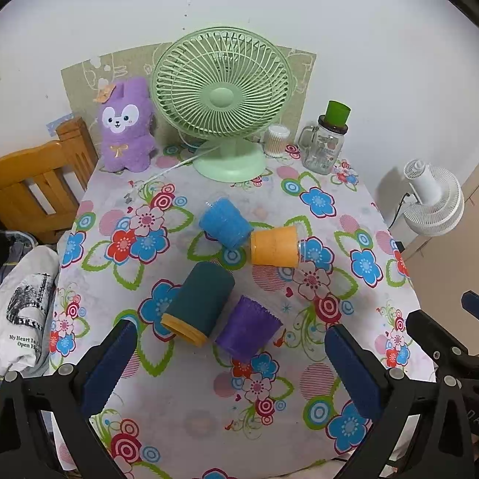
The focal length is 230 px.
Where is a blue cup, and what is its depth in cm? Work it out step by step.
Pixel: (224, 223)
Endpoints: (208, 208), (245, 240)
Span in the image = √((245 - 208)² + (240 - 208)²) = 49 px
Physical span ≈ 7.7 cm
Depth = focal length · physical span / span in the image = 230 · 7.7 / 49 = 36.1 cm
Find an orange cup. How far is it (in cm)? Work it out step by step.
Pixel: (275, 247)
Endpoints: (250, 248), (298, 246)
Span in the image = √((298 - 250)² + (248 - 246)²) = 48 px
Physical span ≈ 7.2 cm
Depth = focal length · physical span / span in the image = 230 · 7.2 / 48 = 34.5 cm
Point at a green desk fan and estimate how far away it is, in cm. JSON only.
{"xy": [222, 83], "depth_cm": 25.2}
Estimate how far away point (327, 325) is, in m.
0.332
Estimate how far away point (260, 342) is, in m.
0.271
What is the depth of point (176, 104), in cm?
28.9
